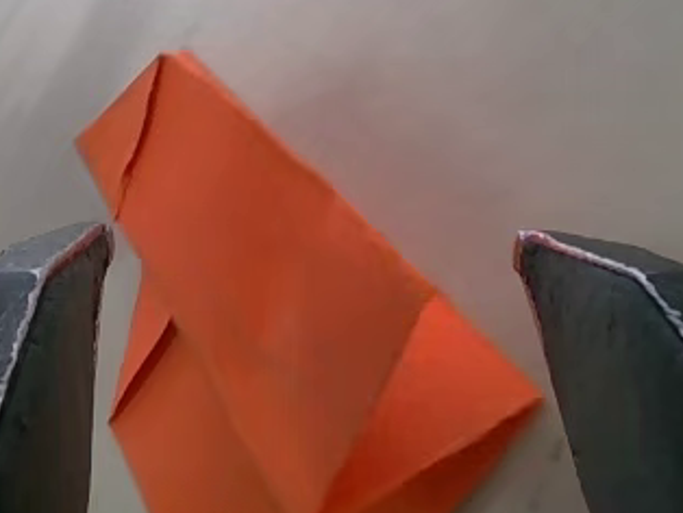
> What's the distance to the paper at [286, 353] from the camera position?
The paper at [286, 353] sits about 136mm away.
> How far does the point at [525, 455] lie from the point of view of this shot?
Approximately 116mm.
> what depth is the point at [185, 383] at
I'd say 177mm.
> Is the point at [642, 374] nearer the camera than the point at [277, 472], or is it the reverse?
That's the point at [642, 374].
> what depth is the point at [573, 381] at
Approximately 99mm.
